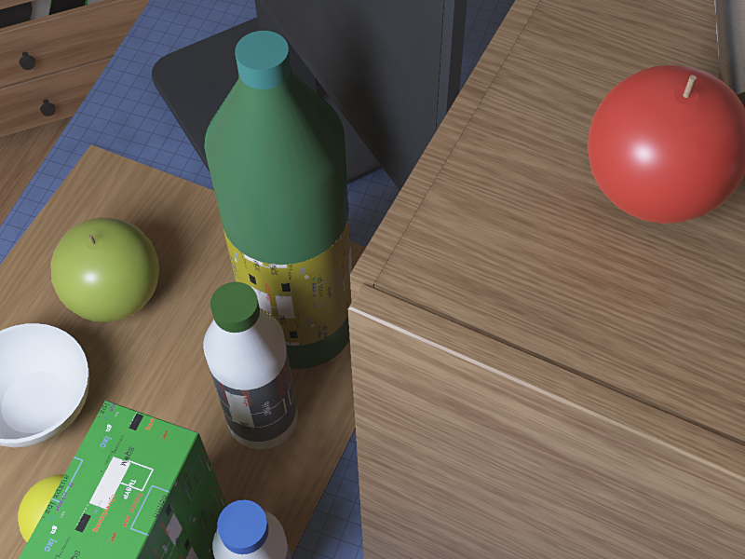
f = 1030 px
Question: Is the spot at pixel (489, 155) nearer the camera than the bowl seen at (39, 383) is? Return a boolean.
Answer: true

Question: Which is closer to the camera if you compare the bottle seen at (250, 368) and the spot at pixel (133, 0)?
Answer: the bottle seen at (250, 368)

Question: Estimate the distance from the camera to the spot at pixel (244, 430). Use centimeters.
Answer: 75.8 centimetres

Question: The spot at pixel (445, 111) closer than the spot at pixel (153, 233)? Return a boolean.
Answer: true

